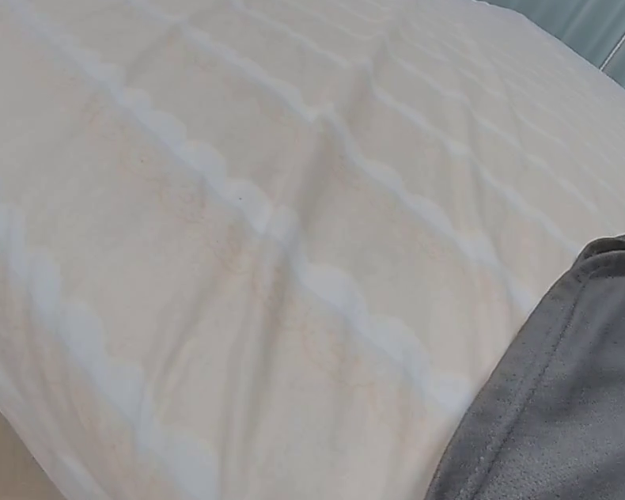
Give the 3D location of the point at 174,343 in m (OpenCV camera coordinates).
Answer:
(-0.041, 0.026, 0.118)

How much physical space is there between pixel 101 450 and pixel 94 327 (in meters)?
0.04

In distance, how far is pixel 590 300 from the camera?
0.552ft

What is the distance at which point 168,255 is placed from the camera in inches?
5.41

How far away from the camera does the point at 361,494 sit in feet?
0.32

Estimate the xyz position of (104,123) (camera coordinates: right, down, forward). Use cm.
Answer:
(-9.0, -5.7, 17.7)

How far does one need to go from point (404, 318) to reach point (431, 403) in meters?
0.03

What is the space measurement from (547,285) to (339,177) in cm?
11.1

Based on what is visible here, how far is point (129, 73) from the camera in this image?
0.684ft

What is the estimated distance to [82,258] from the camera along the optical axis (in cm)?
13.2

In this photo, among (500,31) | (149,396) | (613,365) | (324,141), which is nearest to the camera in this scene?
(149,396)

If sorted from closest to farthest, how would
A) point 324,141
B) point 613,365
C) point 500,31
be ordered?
1. point 613,365
2. point 324,141
3. point 500,31

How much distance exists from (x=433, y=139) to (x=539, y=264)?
0.335ft

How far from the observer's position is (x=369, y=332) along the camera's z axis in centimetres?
13.3

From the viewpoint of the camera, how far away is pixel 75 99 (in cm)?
18.5

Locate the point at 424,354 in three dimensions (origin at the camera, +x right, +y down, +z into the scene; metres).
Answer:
(0.037, 0.034, 0.131)

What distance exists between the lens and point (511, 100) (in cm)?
36.1

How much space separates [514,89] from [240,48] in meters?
0.29

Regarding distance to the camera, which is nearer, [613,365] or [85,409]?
[85,409]

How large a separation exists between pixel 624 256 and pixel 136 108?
26.8 centimetres

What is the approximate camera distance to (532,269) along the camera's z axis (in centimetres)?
18.2

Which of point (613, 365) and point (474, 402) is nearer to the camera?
point (474, 402)
